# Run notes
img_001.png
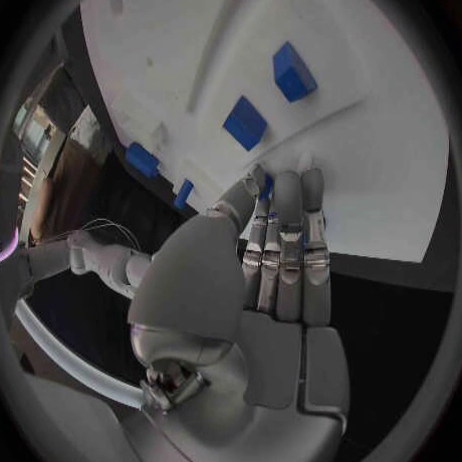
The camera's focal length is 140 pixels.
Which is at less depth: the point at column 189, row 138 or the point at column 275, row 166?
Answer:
the point at column 275, row 166
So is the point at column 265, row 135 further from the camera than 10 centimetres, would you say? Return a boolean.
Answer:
false
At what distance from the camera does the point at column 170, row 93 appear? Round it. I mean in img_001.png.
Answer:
8 centimetres
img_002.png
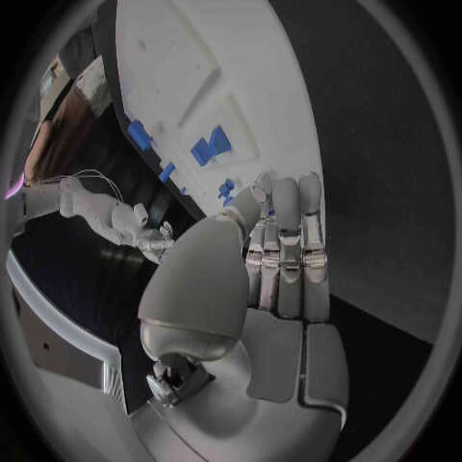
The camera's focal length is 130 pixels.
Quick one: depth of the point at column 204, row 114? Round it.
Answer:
10 centimetres
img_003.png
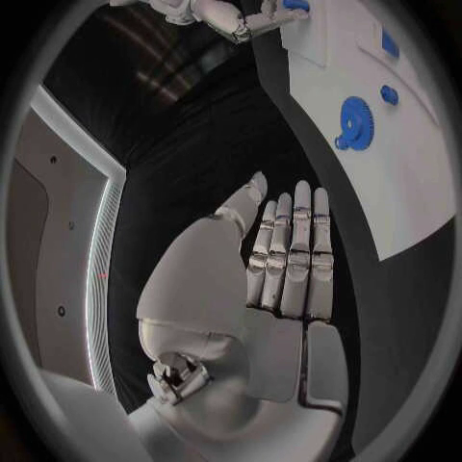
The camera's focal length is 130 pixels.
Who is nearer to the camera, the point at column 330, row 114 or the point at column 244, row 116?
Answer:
the point at column 330, row 114
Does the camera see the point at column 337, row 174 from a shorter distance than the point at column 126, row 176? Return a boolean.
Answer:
true
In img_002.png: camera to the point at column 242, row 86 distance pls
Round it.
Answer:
7 centimetres
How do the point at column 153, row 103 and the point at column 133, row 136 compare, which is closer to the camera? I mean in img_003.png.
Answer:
the point at column 153, row 103
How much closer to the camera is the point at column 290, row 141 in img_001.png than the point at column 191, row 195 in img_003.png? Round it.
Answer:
83 centimetres
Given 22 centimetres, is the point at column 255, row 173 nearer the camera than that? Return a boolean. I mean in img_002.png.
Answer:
true
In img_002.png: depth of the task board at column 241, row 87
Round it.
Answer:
7 centimetres
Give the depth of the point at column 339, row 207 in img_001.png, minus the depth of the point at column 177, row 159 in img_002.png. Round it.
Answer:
-12 centimetres
